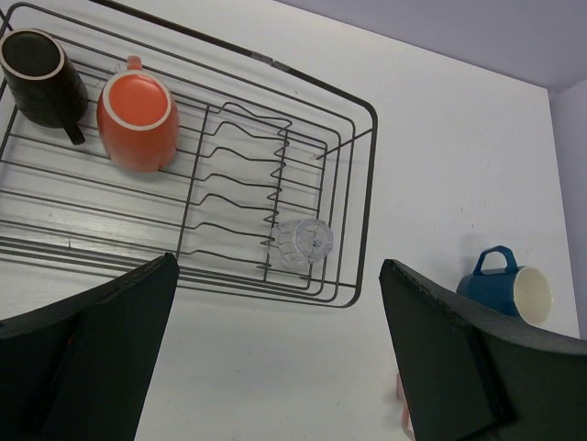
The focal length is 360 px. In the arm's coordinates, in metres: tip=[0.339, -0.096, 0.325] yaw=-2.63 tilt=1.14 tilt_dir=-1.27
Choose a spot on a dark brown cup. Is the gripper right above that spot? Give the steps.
Dark brown cup: pixel (37, 69)
Spot straight below the gripper: (183, 287)
Error right in the image ≈ -0.153 m
Error up in the image ≈ 0.183 m
Image right, in the arm's axes = (cos(yaw), sin(yaw)) = (cos(-2.63), sin(-2.63)) = (-0.872, -0.490)
Image up, in the arm's axes = (-sin(yaw), cos(yaw)) = (0.490, -0.872)
Move = error right · image right + error up · image up = -0.153 · (-0.872, -0.490) + 0.183 · (0.490, -0.872) = (0.223, -0.085) m
New position = tip + move = (0.339, -0.096) + (0.223, -0.085) = (0.562, -0.181) m
Distance to move = √(0.223² + (-0.085)²) = 0.239 m
Lined up (within 0.02 m)? 0.239 ≥ 0.02, so no
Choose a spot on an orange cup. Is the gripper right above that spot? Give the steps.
Orange cup: pixel (138, 114)
Spot straight below the gripper: (183, 287)
Error right in the image ≈ -0.065 m
Error up in the image ≈ 0.147 m
Image right, in the arm's axes = (cos(yaw), sin(yaw)) = (cos(-2.63), sin(-2.63)) = (-0.872, -0.490)
Image up, in the arm's axes = (-sin(yaw), cos(yaw)) = (0.490, -0.872)
Move = error right · image right + error up · image up = -0.065 · (-0.872, -0.490) + 0.147 · (0.490, -0.872) = (0.129, -0.096) m
New position = tip + move = (0.339, -0.096) + (0.129, -0.096) = (0.468, -0.192) m
Distance to move = √(0.129² + (-0.096)²) = 0.161 m
Lined up (within 0.02 m)? 0.161 ≥ 0.02, so no
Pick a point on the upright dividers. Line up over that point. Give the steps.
Upright dividers: pixel (243, 184)
Spot straight below the gripper: (183, 287)
Error right in the image ≈ 0.056 m
Error up in the image ≈ 0.124 m
Image right, in the arm's axes = (cos(yaw), sin(yaw)) = (cos(-2.63), sin(-2.63)) = (-0.872, -0.490)
Image up, in the arm's axes = (-sin(yaw), cos(yaw)) = (0.490, -0.872)
Move = error right · image right + error up · image up = 0.056 · (-0.872, -0.490) + 0.124 · (0.490, -0.872) = (0.012, -0.136) m
New position = tip + move = (0.339, -0.096) + (0.012, -0.136) = (0.351, -0.232) m
Distance to move = √(0.012² + (-0.136)²) = 0.137 m
Already lined up (within 0.02 m)? 0.137 ≥ 0.02, so no
